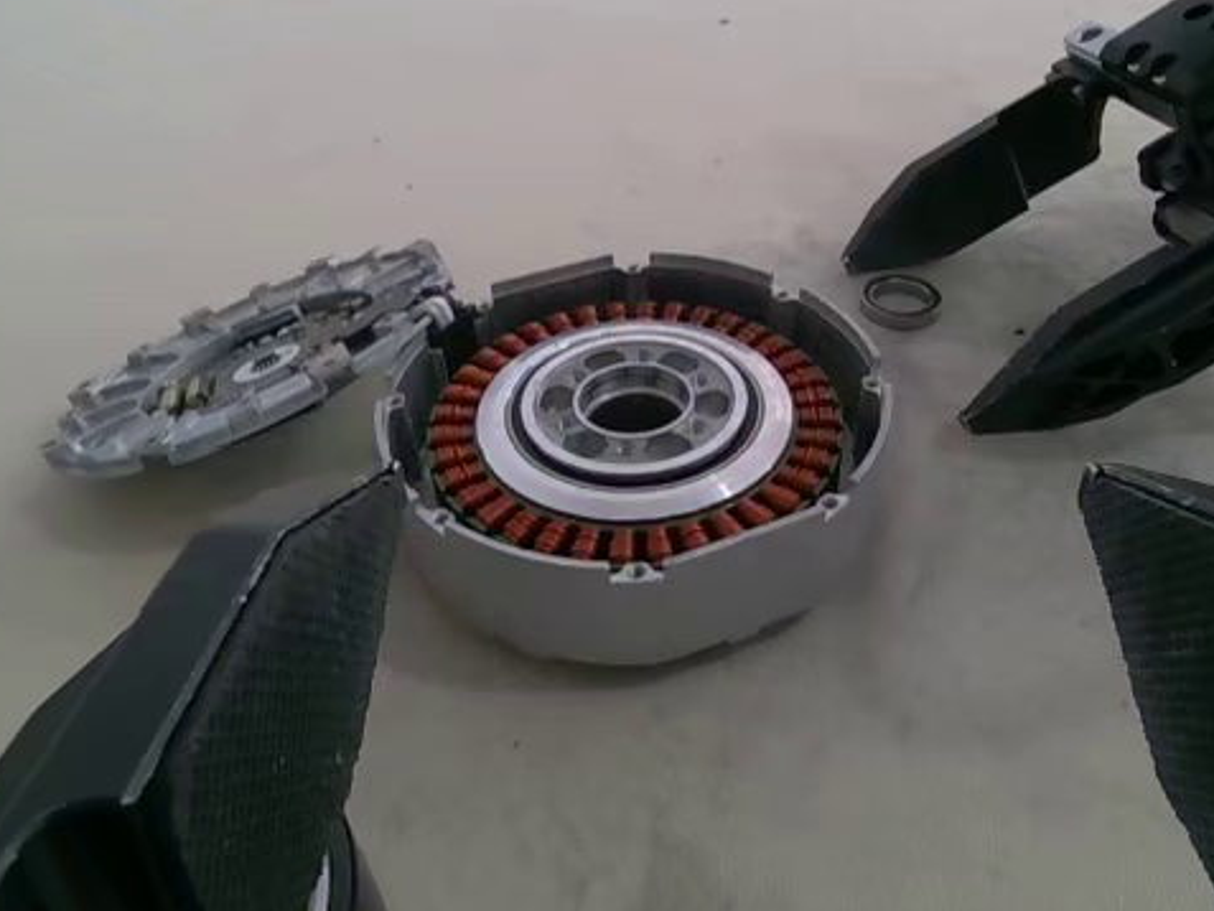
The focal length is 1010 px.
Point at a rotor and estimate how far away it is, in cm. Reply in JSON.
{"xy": [253, 352], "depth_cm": 22.6}
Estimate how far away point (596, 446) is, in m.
0.18
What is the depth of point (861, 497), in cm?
16.7
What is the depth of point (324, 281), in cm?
24.3
